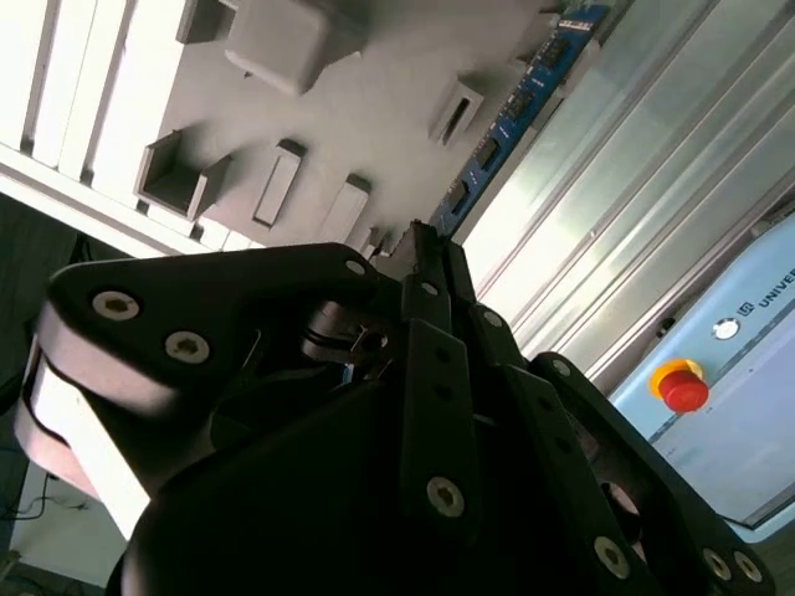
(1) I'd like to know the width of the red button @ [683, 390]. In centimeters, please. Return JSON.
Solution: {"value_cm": 3.0}
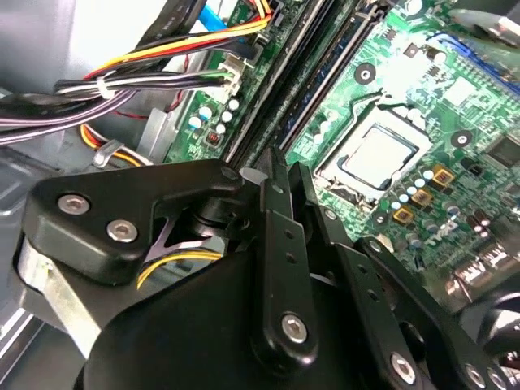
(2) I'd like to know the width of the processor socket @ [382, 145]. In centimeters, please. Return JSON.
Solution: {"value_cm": 6.1}
